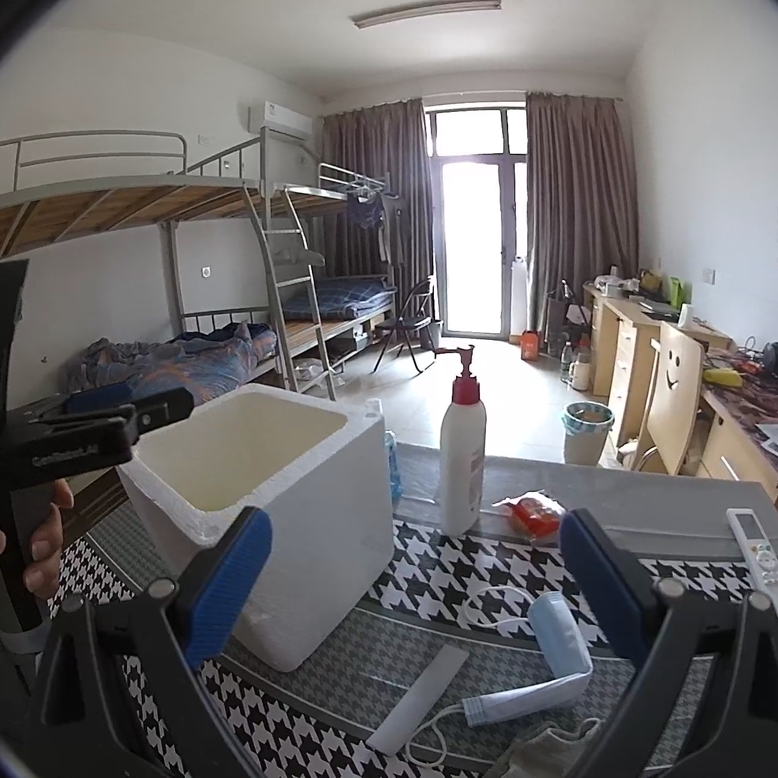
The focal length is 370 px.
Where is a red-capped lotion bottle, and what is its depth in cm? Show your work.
Pixel: (463, 455)
Edge pixels: (439, 441), (485, 442)
Span in the image = √((485 − 439)² + (442 − 441)²) = 46 px
Actual span ≈ 4.4 cm
Depth = focal length × actual span / span in the image = 370 × 4.4 / 46 = 35.4 cm
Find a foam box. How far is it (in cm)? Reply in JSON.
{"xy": [306, 538], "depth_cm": 22.3}
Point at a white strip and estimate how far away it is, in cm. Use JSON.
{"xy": [420, 697], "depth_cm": 20.7}
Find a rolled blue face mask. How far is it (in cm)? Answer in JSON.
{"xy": [558, 634], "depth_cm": 22.1}
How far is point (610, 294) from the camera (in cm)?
227.9
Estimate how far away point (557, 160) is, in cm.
278.5
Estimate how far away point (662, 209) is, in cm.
207.9
